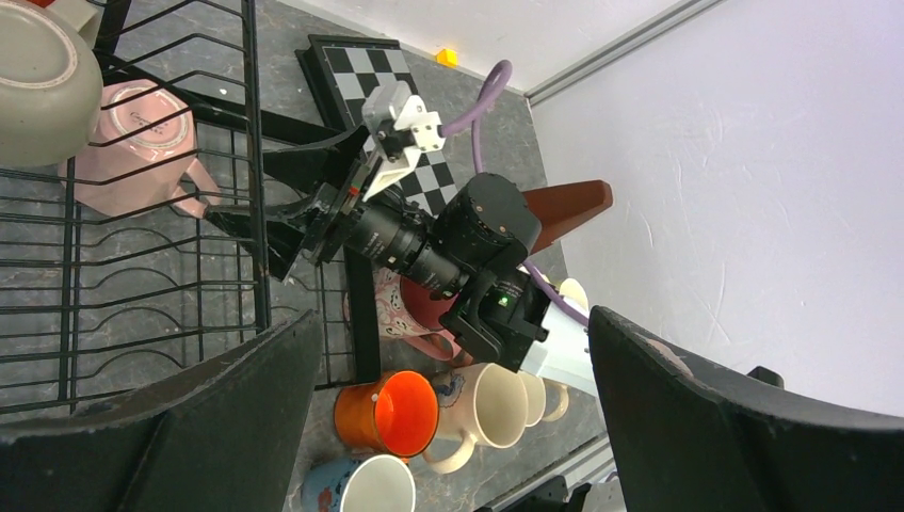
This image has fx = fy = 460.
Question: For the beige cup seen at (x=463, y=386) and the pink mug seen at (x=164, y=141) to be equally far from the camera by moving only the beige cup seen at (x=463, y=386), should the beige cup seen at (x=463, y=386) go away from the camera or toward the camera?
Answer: toward the camera

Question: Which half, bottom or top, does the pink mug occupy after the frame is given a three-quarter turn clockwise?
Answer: bottom

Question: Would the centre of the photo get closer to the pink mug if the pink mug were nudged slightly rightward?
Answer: yes

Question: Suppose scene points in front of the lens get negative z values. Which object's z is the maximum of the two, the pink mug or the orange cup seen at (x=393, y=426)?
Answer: the pink mug

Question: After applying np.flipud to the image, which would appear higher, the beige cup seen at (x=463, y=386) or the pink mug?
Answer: the beige cup

